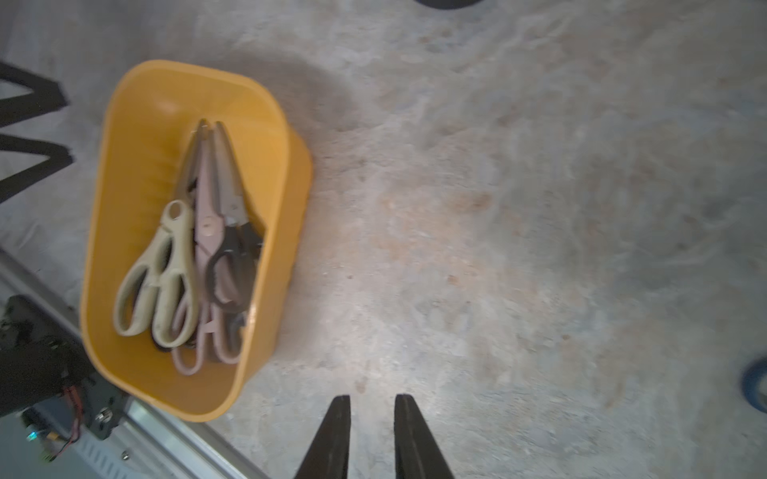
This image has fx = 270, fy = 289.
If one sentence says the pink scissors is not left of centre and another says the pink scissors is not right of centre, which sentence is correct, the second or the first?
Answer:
The second.
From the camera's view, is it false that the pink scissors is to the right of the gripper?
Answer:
Yes.
